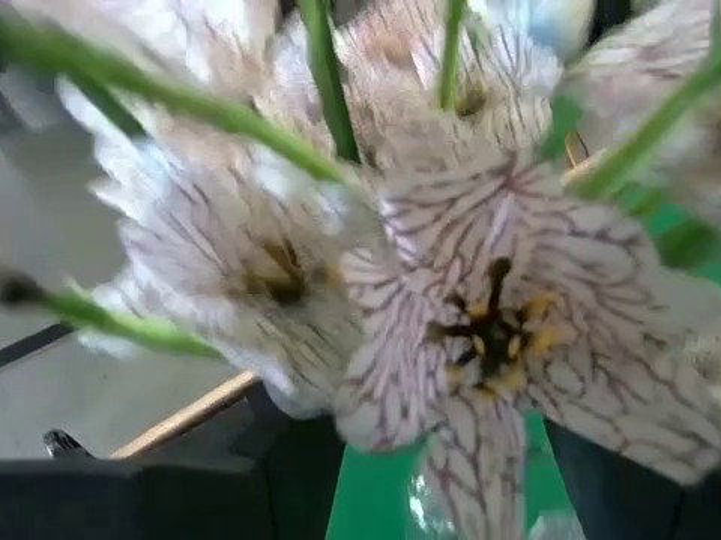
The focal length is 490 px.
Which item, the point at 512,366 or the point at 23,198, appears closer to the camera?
the point at 512,366

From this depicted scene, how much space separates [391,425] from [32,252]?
82.78 inches

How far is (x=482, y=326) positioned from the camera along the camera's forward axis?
0.069 meters

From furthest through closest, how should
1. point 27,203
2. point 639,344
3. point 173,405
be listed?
point 27,203 → point 173,405 → point 639,344

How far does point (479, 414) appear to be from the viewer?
0.068 meters

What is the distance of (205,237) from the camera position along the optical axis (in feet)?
0.271

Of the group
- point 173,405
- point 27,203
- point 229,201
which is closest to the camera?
point 229,201

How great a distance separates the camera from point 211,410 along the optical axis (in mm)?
378

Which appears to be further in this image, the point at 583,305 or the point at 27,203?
the point at 27,203

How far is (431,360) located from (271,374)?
0.027 meters

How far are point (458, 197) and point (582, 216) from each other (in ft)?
0.055

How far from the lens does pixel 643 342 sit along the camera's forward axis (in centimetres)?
6.3

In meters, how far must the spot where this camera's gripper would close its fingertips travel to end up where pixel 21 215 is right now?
2.291

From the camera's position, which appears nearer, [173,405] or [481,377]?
[481,377]

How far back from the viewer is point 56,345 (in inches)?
59.49

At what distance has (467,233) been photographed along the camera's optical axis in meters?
0.066

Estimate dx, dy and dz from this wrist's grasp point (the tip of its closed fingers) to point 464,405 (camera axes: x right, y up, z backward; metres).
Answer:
(-0.004, 0.001, 0.040)

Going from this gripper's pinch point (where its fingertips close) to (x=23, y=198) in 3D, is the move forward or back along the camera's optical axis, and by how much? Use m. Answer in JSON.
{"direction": "forward", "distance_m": 1.936}

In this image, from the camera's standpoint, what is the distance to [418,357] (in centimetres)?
6.8

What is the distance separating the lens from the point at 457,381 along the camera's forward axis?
69 mm

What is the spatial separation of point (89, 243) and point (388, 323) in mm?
2010

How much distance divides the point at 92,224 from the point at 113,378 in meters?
0.743

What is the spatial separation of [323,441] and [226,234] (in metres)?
0.038

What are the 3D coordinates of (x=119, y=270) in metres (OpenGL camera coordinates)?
(-0.812, -0.003, -1.714)

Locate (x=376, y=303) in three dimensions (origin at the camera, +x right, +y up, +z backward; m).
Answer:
(0.002, -0.005, -0.068)

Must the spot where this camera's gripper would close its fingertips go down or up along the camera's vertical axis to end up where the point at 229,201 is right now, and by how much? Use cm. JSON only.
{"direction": "up", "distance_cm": 3.2}

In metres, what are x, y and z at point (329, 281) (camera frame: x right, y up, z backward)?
(-0.005, -0.002, -0.081)
